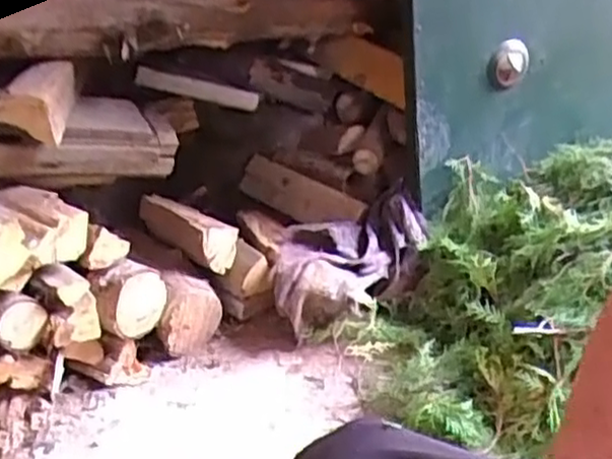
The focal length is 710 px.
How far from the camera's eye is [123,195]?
4.352 feet

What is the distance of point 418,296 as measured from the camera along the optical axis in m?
1.192

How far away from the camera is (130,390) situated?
110.5cm

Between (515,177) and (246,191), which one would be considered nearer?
(515,177)

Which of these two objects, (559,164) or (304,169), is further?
(304,169)

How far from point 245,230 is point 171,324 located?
0.217 meters

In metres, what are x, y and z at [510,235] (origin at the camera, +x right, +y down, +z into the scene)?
(0.326, 0.009, 1.136)

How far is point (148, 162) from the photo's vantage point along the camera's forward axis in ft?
3.896

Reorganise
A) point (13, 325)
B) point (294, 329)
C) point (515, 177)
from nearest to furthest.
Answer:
point (13, 325) < point (294, 329) < point (515, 177)

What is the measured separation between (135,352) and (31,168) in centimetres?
32.3

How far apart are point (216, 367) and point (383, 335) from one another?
10.51 inches

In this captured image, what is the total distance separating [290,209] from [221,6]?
1.323 feet

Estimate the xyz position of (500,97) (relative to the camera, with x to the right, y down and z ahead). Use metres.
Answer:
(0.351, -0.237, 1.280)

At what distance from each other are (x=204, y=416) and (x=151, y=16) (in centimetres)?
61.0

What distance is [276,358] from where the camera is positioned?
1.146 meters

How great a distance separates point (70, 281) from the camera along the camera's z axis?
1.016 m

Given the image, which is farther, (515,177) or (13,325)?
(515,177)

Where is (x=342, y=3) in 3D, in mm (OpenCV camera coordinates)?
(68, -419, 1326)

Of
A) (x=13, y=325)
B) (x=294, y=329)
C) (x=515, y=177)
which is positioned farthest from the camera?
(x=515, y=177)

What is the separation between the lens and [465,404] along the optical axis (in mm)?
920

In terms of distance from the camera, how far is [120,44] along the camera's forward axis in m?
1.105

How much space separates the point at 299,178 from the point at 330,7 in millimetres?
324

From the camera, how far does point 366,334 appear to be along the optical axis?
1112 millimetres
